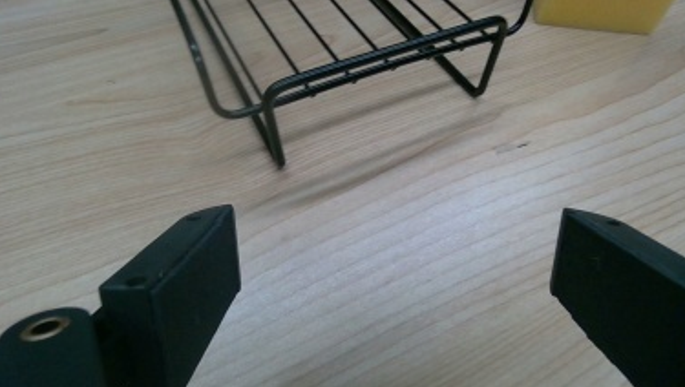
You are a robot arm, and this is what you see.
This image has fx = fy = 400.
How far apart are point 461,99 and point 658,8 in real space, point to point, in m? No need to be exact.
0.13
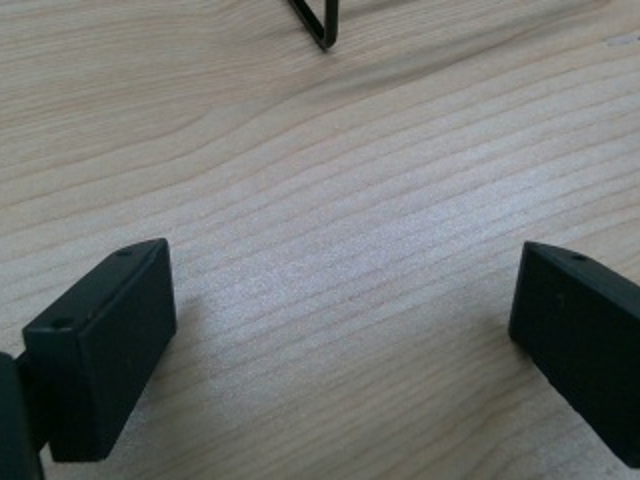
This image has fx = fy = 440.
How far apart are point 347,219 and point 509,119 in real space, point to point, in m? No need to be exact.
0.06
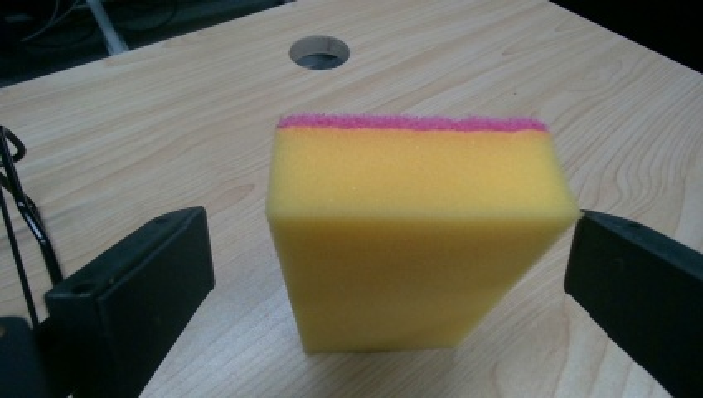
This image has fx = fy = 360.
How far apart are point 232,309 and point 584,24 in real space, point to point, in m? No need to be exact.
0.40
